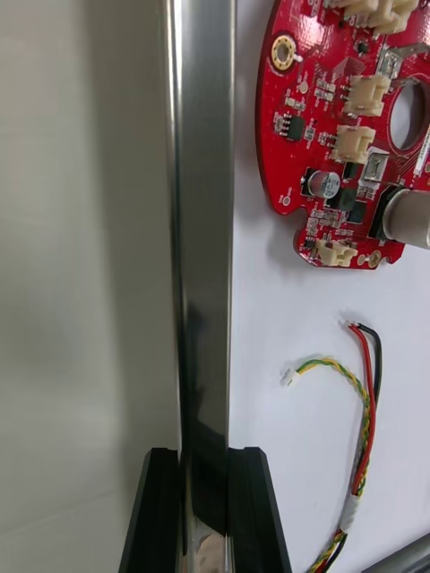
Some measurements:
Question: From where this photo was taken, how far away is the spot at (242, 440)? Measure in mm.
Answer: 135 mm

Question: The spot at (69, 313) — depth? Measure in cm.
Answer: 9.3 cm

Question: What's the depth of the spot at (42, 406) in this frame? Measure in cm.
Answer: 9.9 cm

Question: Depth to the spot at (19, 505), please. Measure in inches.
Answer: 4.3 in

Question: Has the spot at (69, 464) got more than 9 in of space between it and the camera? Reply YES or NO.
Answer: NO

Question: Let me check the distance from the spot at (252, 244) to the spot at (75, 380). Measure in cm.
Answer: 6.5 cm

